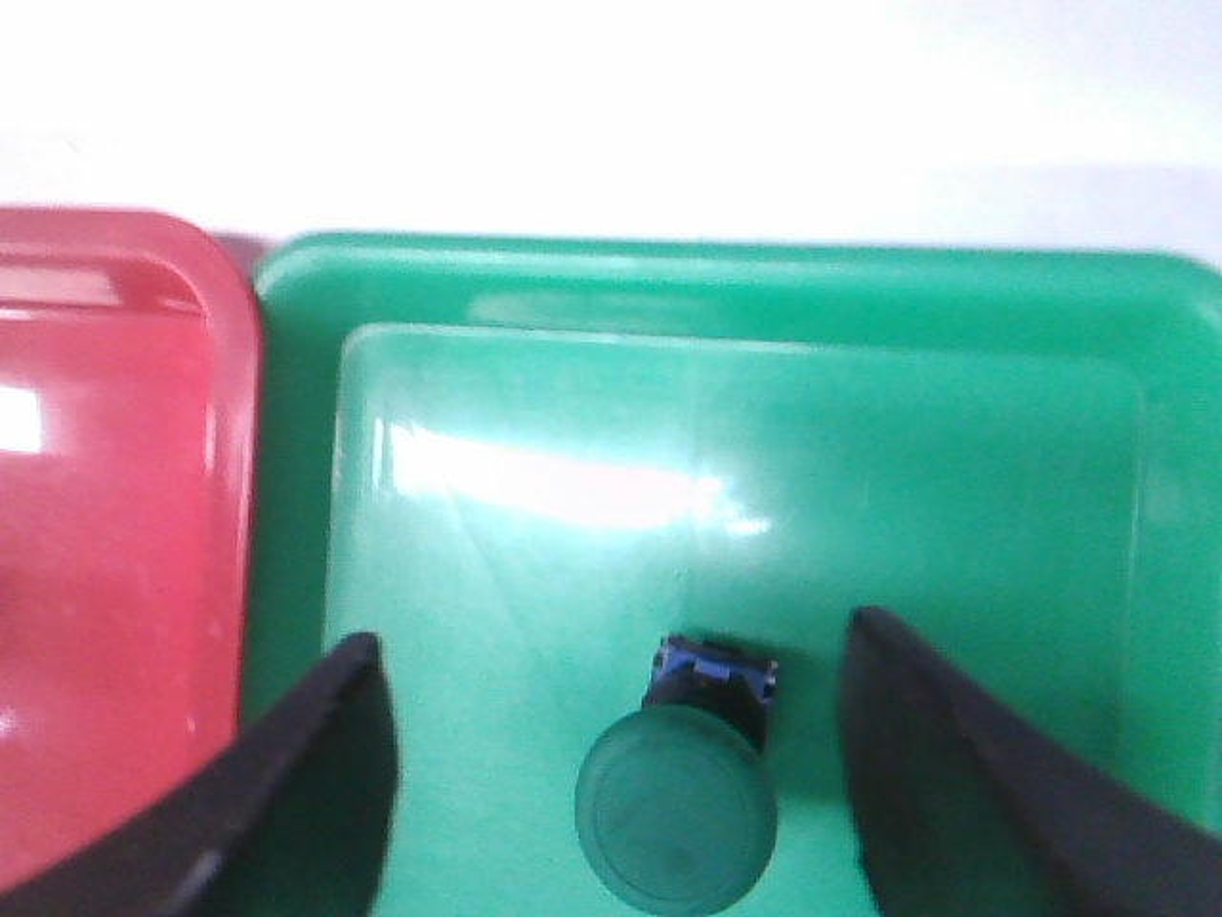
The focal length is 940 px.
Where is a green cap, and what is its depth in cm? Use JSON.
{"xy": [676, 801], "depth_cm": 17.0}
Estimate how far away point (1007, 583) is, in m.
0.235
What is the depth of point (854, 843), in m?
0.240
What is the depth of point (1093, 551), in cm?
23.1
